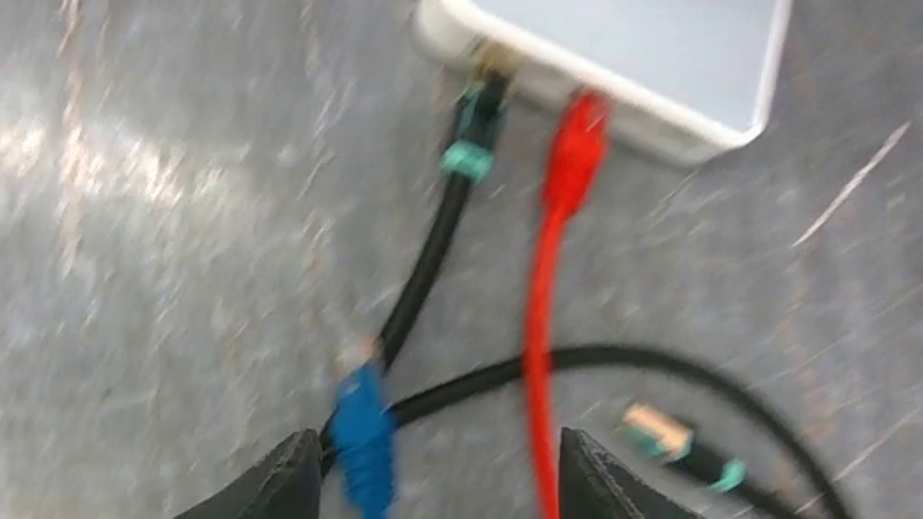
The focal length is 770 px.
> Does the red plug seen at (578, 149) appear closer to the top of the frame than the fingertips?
Yes.
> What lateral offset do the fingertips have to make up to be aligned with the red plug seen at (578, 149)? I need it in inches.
Right by 1.5 inches.
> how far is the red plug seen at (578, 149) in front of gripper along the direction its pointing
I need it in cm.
About 9.7 centimetres.
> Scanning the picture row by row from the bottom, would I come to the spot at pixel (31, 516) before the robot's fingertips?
Yes.
